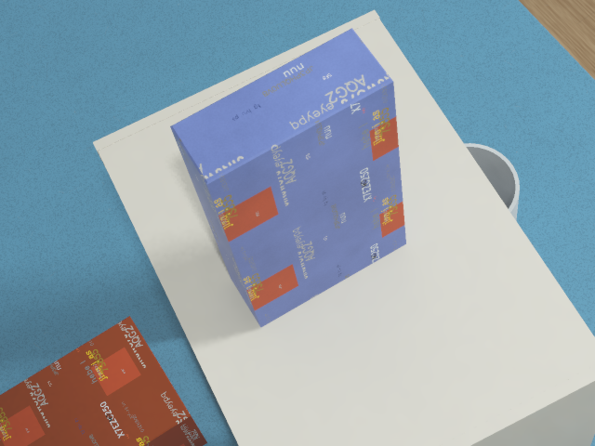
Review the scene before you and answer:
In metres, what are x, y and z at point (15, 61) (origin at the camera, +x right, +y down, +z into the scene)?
(-0.267, -0.153, 1.106)

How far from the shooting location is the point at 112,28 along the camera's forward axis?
3.645 ft

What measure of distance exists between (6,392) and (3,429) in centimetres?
2.9

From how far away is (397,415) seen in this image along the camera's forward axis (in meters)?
0.600

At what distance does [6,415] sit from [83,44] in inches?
15.50

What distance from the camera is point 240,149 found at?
49.7 centimetres

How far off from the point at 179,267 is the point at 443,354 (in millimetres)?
155

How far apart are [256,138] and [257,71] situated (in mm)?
218

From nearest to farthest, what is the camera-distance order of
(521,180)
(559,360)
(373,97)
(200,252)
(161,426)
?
(373,97) → (559,360) → (200,252) → (161,426) → (521,180)

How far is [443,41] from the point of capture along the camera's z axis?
3.475ft

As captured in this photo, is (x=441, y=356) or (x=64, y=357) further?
(x=64, y=357)

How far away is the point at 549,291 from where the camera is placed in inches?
24.46

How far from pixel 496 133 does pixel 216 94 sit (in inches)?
14.77

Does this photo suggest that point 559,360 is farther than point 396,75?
No

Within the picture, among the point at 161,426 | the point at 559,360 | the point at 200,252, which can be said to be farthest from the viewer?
the point at 161,426

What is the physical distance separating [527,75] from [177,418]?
438mm

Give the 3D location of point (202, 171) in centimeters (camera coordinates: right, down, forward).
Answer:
(-4.0, -2.2, 49.4)

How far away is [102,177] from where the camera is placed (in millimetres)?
1034

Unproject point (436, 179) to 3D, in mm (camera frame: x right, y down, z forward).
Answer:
(79, -24, 661)

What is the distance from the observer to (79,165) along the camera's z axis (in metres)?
1.043

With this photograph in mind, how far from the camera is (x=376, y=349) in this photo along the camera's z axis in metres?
0.618

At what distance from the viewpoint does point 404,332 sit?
2.035 ft
